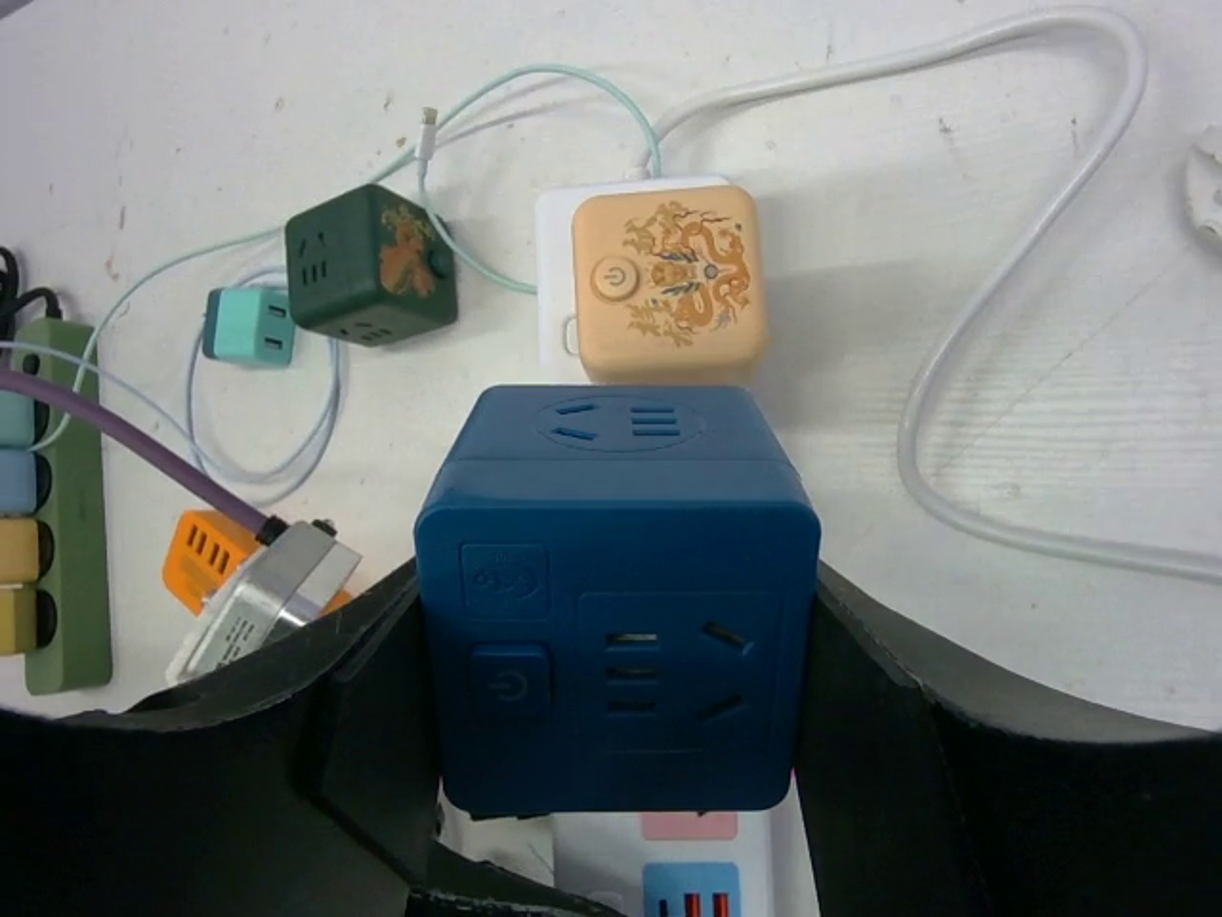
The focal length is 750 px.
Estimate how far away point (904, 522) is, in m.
0.273
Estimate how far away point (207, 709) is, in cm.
6.9
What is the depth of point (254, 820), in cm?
6.5
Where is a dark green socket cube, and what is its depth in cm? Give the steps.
Pixel: (371, 266)
Opposite edges: (289, 273), (453, 259)
Apparent size = √((453 - 289)² + (273 - 259)²) = 165 px
Actual size ≈ 7.5 cm
Depth = focal length · actual size / apparent size = 750 · 7.5 / 165 = 34.1 cm
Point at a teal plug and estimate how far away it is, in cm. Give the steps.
Pixel: (249, 325)
Opposite edges: (205, 321), (294, 331)
Apparent size = √((294 - 205)² + (331 - 321)²) = 90 px
Actual size ≈ 5.0 cm
Depth = focal length · actual size / apparent size = 750 · 5.0 / 90 = 41.7 cm
